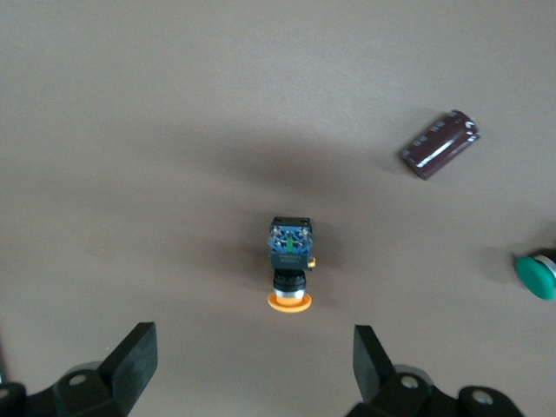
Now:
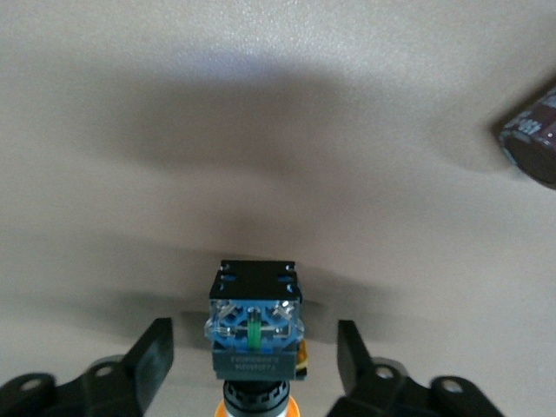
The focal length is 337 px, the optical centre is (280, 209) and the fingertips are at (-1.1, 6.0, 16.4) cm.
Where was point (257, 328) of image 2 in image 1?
[291, 241]
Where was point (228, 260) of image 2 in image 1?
[277, 216]
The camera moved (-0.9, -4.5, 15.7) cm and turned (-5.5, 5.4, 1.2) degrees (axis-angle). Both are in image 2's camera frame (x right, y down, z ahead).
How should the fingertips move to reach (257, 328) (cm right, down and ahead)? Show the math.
Match in image 1: (291, 241)
Lens distortion: small
With the camera's turn undone = (291, 241) rotated by (5.5, -5.4, -1.2) degrees = (260, 209)
Parallax in y = 209 - 328 = -119 px
Pixels from centre = 209 - 209 = 0 px
Depth = (focal length * move down - pixels from centre * move ahead) / parallax = (337 * (-4.5) - 0 * 15.7) / (-119) = (-1516.5 - 0) / (-119) = -1516.5 / (-119) = 12.7 cm
Right of the camera = (x - centre x) * depth / focal length = (257 - 280) * 12.7 / 337 = -0.9 cm
Down from the camera = (y - centre y) * depth / focal length = (328 - 209) * 12.7 / 337 = 4.5 cm
Offset = (right, down, depth) - fingertips = (-0.9, 4.5, 12.7) - (-1.1, 6.0, 16.4) = (0.2, -1.5, -3.7) cm
Would the fingertips close on that exact spot? no
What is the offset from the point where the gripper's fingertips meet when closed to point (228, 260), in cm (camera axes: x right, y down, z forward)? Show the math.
Match in image 1: (277, 216)
Lens distortion: small
With the camera's turn undone = (277, 216) rotated by (5.5, -5.4, -1.2) degrees = (245, 184)
Parallax in y = 184 - 260 = -76 px
Pixels from centre = 184 - 209 = -25 px
Depth = (focal length * move down - pixels from centre * move ahead) / parallax = (337 * (-4.5) - (-25) * 15.7) / (-76) = (-1516.5 - (-392.5)) / (-76) = -1124 / (-76) = 14.8 cm
Right of the camera = (x - centre x) * depth / focal length = (228 - 280) * 14.8 / 337 = -2.3 cm
Down from the camera = (y - centre y) * depth / focal length = (260 - 209) * 14.8 / 337 = 2.2 cm
Offset = (right, down, depth) - fingertips = (-2.3, 2.2, 14.8) - (-1.1, 6.0, 16.4) = (-1.2, -3.8, -1.6) cm
Would the fingertips close on that exact spot? no
